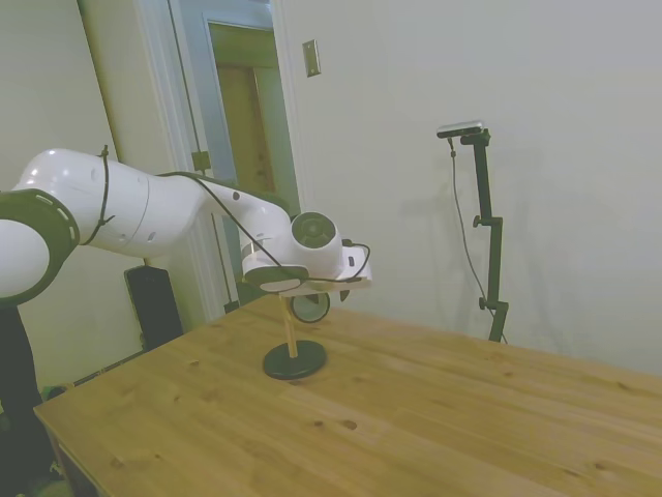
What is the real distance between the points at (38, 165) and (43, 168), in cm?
0.9
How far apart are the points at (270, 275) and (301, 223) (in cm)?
10.2
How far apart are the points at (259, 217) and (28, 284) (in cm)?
38.0
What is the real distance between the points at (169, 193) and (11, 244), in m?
0.20
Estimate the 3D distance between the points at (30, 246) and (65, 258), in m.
0.04
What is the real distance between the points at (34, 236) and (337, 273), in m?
0.48
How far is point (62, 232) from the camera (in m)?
0.39
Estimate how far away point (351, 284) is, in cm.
83.7
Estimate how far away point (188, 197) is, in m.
0.56
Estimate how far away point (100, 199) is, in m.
0.45
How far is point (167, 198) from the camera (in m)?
0.52
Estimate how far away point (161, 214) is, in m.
0.50
